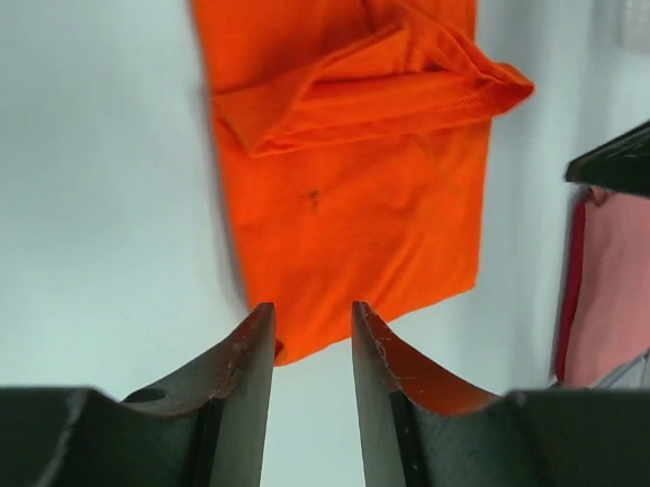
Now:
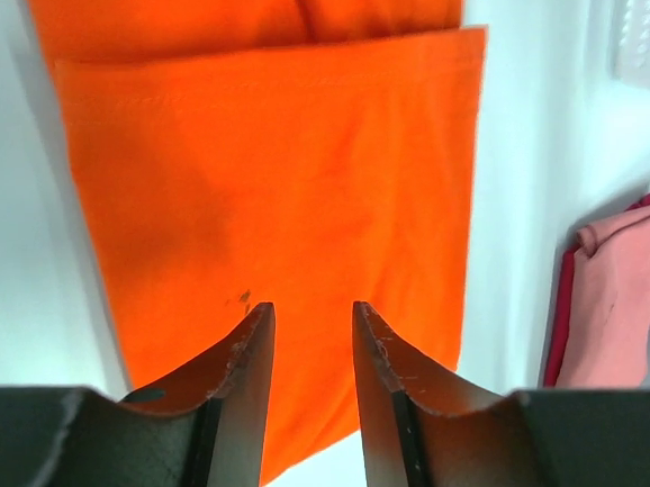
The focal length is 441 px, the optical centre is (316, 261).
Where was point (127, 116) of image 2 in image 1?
[244, 57]
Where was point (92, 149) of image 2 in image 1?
[223, 78]
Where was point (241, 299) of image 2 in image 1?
[311, 196]
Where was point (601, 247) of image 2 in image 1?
[608, 199]
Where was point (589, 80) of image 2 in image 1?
[595, 48]
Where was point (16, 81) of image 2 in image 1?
[181, 33]
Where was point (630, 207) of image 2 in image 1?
hidden
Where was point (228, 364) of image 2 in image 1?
on the gripper
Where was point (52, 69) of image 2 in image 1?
[201, 25]
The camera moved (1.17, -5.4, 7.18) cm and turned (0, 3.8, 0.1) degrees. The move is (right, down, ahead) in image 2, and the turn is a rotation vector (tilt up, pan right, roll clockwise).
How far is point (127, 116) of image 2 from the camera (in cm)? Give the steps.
Match in image 1: (244, 57)
Lens distortion: small
Without the rotation = (244, 57) rotated by (0, -3.8, -0.1) degrees = (213, 54)
Shift in x = 213 − 127 = 86 px
Pixels from centre = 213 − 316 = -103 px
Depth = (focal length × move right − pixels from centre × move ahead) ÷ shift = (441 × 1.17 − (-103) × 7.18) ÷ 86 = (515.97 − (-739.54)) ÷ 86 = 1255.51 ÷ 86 = 14.6 cm
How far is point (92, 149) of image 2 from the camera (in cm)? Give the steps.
Match in image 1: (223, 78)
Lens distortion: small
Without the rotation = (223, 78) rotated by (0, -3.8, -0.1) degrees = (192, 75)
Shift in x = 192 − 92 = 100 px
Pixels from centre = 192 − 316 = -124 px
Depth = (focal length × move right − pixels from centre × move ahead) ÷ shift = (441 × 1.17 − (-124) × 7.18) ÷ 100 = (515.97 − (-890.32)) ÷ 100 = 1406.29 ÷ 100 = 14.1 cm
